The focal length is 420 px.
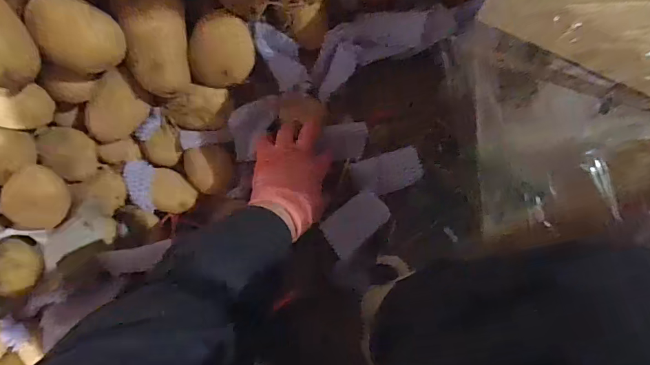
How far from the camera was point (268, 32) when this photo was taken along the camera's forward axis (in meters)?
0.528

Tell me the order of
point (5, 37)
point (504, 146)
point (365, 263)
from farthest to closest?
1. point (365, 263)
2. point (5, 37)
3. point (504, 146)

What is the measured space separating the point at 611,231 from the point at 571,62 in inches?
4.58

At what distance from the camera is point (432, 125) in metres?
0.572

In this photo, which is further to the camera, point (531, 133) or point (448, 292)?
point (448, 292)

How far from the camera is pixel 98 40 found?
1.520 feet

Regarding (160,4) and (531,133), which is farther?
(160,4)

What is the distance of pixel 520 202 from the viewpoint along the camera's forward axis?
0.327 metres

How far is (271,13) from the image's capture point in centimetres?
53.1

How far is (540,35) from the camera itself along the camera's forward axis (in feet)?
0.955

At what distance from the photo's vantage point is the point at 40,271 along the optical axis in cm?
49.9

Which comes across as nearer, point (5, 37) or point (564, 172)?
point (564, 172)

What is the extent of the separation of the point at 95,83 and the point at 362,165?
34.1 cm

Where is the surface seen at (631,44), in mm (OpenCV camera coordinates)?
(194, -87, 266)

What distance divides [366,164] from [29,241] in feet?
1.345

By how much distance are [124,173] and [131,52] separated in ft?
0.514

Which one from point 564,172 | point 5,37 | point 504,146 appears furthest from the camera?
point 5,37

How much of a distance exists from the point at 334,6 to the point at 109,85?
29.6cm

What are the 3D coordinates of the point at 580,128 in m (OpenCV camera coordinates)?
(0.167, -0.035, 0.274)

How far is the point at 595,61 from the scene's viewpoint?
273 millimetres

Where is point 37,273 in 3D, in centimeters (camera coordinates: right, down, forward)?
(-33.3, 10.5, 49.6)

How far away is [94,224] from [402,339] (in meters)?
0.407

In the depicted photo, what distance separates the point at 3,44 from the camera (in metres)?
0.415
